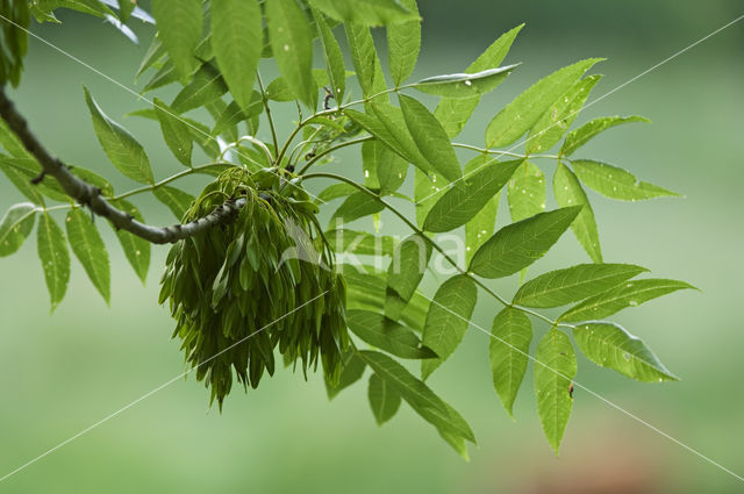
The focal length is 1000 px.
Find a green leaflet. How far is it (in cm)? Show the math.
Position in the image: (573, 284)
Opposite edges: (514, 298), (644, 267)
Size in the image = √((644 - 514)² + (298 - 267)²) = 134 px
Real size ≈ 7.3 cm
Depth = focal length · real size / size in the image = 1000 · 7.3 / 134 = 54.5 cm
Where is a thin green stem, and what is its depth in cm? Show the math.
Position in the image: (434, 244)
Opposite edges: (306, 174), (571, 326)
Size in the image = √((571 - 306)² + (326 - 174)²) = 305 px
Real size ≈ 16.8 cm
Depth = focal length · real size / size in the image = 1000 · 16.8 / 305 = 55.1 cm
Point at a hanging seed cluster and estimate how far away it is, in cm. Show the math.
Position in the image: (256, 287)
Opposite edges: (244, 171), (256, 385)
Size in the image = √((256 - 244)² + (385 - 171)²) = 214 px
Real size ≈ 10.3 cm
Depth = focal length · real size / size in the image = 1000 · 10.3 / 214 = 48.1 cm
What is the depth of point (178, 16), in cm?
41.4
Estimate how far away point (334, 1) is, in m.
0.40
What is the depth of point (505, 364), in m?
0.56
